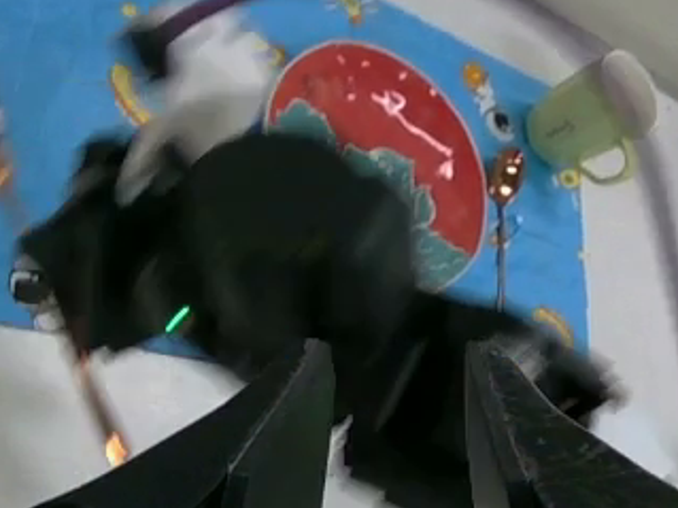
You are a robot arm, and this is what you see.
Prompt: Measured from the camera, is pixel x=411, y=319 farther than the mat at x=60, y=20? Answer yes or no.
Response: no

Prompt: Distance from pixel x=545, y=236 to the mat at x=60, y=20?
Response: 455 millimeters or so.

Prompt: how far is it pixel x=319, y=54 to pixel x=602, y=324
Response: About 377 millimeters.

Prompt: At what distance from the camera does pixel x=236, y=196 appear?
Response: Estimated at 266 millimeters.

